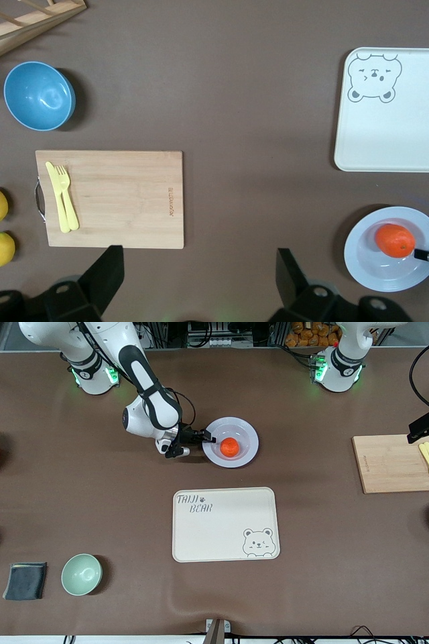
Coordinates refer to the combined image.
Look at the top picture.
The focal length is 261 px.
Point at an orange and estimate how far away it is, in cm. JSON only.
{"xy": [394, 240], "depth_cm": 58.2}
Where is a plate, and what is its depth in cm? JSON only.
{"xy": [362, 261], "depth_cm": 64.1}
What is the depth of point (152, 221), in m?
0.614
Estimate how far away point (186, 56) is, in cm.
54.9
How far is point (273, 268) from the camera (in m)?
0.655
